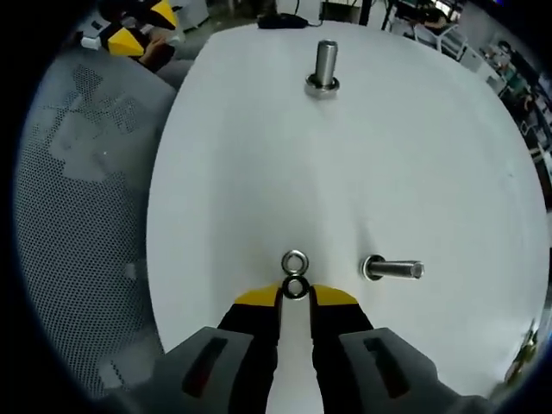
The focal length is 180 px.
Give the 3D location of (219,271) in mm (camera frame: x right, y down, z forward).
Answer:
(-53, 49, 126)

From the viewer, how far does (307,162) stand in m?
0.15

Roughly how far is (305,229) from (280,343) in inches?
3.59

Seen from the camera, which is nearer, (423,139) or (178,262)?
(178,262)

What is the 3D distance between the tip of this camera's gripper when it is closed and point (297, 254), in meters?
0.02

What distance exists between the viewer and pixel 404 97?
177 millimetres

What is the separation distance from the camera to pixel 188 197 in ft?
0.47

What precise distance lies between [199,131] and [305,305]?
190 millimetres

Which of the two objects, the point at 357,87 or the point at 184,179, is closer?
the point at 184,179

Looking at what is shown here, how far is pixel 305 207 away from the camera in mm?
138

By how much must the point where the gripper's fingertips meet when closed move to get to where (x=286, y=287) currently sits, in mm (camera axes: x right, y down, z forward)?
(-13, 2, -9)

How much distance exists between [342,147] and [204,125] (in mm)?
143

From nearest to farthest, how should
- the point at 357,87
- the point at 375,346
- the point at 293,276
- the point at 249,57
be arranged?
the point at 375,346, the point at 293,276, the point at 357,87, the point at 249,57

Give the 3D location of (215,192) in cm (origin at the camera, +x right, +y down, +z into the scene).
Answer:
(-6.2, -1.1, 14.4)

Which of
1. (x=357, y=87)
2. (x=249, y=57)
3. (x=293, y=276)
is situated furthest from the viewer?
(x=249, y=57)

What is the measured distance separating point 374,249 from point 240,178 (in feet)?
0.40

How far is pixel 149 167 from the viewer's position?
6.51 inches

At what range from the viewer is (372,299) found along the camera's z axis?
116mm

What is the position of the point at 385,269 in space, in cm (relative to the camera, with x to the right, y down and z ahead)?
(5.7, 3.8, 9.3)

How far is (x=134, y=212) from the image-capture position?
0.14m

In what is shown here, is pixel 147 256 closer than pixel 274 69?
Yes

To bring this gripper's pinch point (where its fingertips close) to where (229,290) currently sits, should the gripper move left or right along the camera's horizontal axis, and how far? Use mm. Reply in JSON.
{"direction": "left", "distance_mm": 55}

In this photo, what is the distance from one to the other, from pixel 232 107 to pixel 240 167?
0.08 metres

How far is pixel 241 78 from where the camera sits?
19.0 centimetres

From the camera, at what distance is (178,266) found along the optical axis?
0.13m

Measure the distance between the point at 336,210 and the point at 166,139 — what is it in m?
0.20

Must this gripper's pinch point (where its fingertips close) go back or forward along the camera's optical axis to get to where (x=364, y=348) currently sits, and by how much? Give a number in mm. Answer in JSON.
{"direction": "back", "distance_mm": 80}
